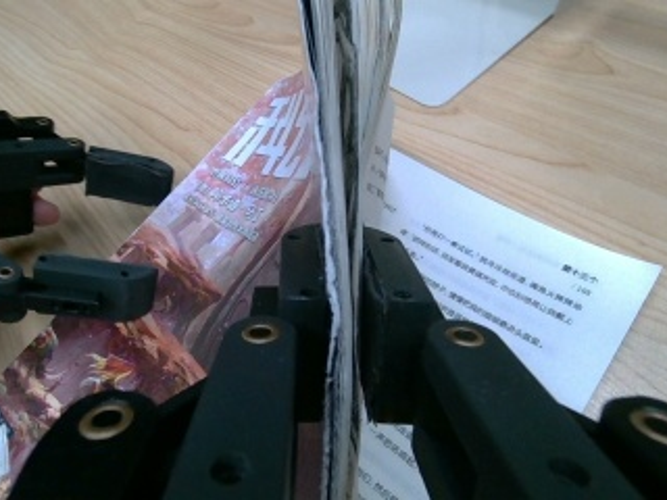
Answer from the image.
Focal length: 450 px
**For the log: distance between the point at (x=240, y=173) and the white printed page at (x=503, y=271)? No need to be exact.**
About 118 millimetres

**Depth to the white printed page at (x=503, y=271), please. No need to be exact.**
About 188 millimetres

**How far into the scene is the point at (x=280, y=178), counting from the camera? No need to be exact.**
About 190 millimetres

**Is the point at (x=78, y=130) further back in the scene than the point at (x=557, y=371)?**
Yes

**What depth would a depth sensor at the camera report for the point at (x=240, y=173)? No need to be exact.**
About 199 millimetres

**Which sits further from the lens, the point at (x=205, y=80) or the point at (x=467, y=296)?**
The point at (x=205, y=80)

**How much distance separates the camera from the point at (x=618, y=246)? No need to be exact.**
About 187 millimetres

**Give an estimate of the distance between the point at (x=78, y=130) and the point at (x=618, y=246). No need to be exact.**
About 303 millimetres

